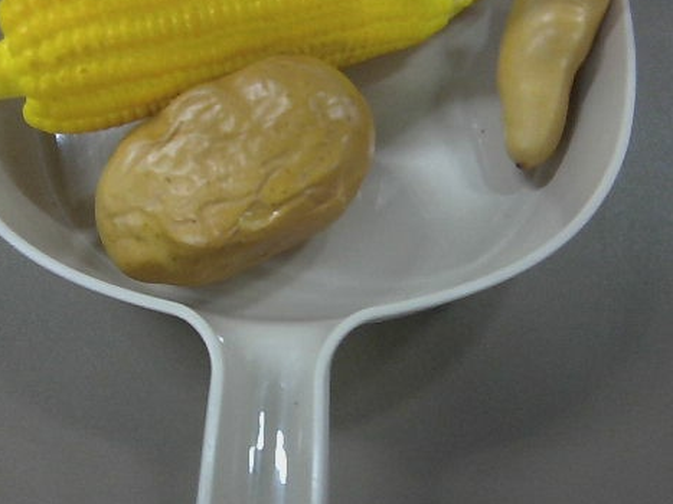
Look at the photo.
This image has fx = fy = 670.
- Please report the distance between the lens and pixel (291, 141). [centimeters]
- Its depth is about 19.7 cm.
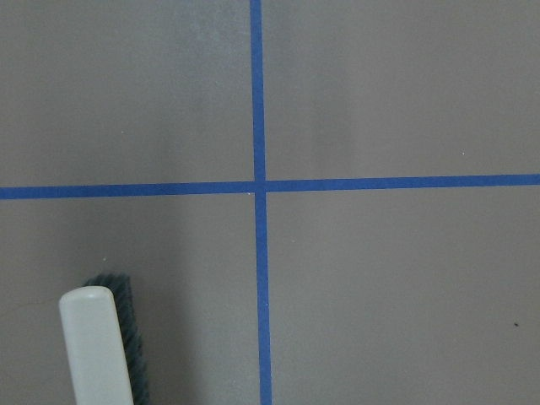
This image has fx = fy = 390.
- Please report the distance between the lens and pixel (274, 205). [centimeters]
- Its depth is about 33.8 cm.
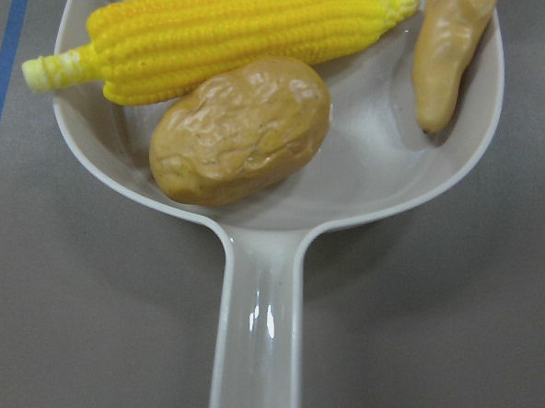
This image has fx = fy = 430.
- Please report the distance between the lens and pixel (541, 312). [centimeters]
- Its depth is about 22.2 cm.
